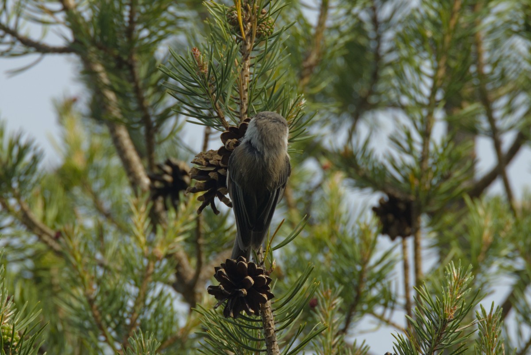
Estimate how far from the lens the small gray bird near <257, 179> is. The distance between the lens and the small gray bird near <257, 179> is 59.9 cm.
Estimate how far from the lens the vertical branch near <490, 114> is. The distance between the lens and the vertical branch near <490, 114> is 94.8 cm.
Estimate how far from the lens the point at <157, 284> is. The distance between the lens and the point at <157, 284> is 71.1 cm.
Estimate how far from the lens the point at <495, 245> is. The distance between the lens and the point at <495, 245> is 77.2 cm.
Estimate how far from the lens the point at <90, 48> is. The distance between the lens and the point at <90, 48> is 72.7 cm.
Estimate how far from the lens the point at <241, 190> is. The distance between the lens and the point at <241, 190> is 59.6 cm.
